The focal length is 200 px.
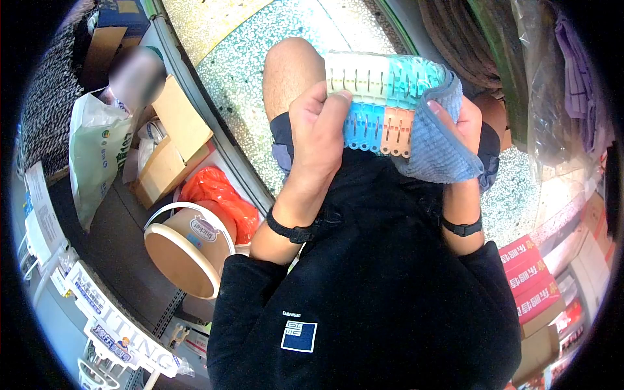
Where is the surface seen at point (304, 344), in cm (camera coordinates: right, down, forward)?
(-1.3, 17.4, 17.9)

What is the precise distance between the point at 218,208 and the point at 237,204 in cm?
9.3

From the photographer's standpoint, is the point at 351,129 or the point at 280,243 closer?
the point at 351,129

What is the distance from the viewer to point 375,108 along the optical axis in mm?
196

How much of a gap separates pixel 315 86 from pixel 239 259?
0.287 m

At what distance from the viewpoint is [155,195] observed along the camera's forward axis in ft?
1.909

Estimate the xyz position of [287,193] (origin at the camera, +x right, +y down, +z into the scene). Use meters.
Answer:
(-0.036, 0.002, 0.252)

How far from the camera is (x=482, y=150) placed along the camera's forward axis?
327 millimetres

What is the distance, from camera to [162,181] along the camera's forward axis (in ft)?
1.805

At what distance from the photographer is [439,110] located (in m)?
0.154

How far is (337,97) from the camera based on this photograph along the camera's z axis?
0.176 metres

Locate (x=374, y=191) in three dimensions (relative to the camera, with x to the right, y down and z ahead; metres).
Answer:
(0.105, -0.001, 0.350)

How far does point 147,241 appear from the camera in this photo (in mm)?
602

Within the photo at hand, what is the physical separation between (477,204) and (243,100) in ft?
2.675

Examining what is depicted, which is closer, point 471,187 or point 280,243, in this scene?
point 471,187

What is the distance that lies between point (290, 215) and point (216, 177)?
541mm

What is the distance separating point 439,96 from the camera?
14.3cm

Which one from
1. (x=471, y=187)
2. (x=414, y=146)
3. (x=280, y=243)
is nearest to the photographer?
(x=414, y=146)

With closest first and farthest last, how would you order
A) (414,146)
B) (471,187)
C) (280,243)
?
1. (414,146)
2. (471,187)
3. (280,243)

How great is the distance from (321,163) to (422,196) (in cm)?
22.9

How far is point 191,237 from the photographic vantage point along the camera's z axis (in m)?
0.531

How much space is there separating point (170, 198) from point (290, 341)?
72.2cm
